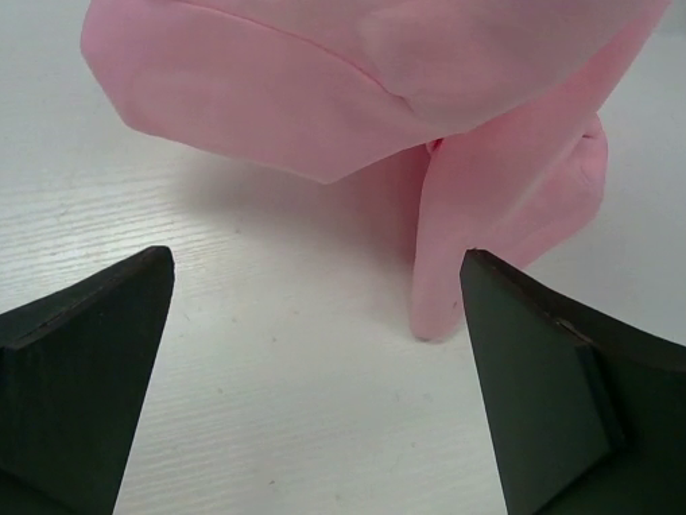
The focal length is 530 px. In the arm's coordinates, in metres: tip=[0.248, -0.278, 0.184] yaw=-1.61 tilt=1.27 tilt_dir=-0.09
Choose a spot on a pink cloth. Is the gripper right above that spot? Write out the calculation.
Pink cloth: pixel (307, 22)
Where the gripper would land: (279, 336)
Offset right in the picture ≈ -0.004 m
Offset up in the picture ≈ 0.081 m
Picture right, in the arm's axes = (cos(yaw), sin(yaw)) = (cos(-1.61), sin(-1.61)) = (-0.039, -0.999)
Picture up, in the arm's axes = (-sin(yaw), cos(yaw)) = (0.999, -0.039)
Move = offset right * picture right + offset up * picture up = -0.004 * (-0.039, -0.999) + 0.081 * (0.999, -0.039) = (0.081, 0.001) m
New position = tip + move = (0.248, -0.278) + (0.081, 0.001) = (0.329, -0.277) m
Length of the move = sqrt(0.081^2 + 0.001^2) = 0.081 m
Lined up (within 0.02 m)? 0.081 >= 0.02, so no
